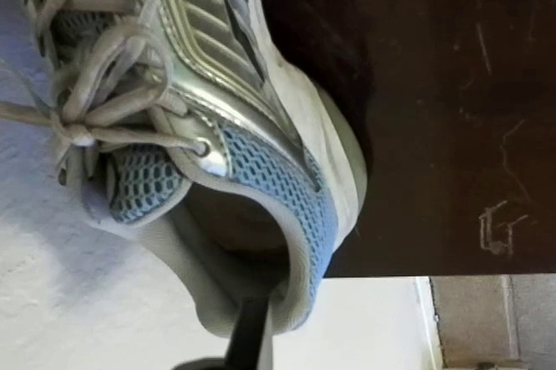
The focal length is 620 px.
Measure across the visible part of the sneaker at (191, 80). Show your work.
Actual size ~ 10.6 cm
Endpoints: (78, 204), (261, 5)
Size in pixels = sqrt((261 - 78)**2 + (204 - 5)**2) = 270 px
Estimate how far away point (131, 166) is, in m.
0.20
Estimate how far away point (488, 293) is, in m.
1.46
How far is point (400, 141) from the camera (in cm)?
30.3
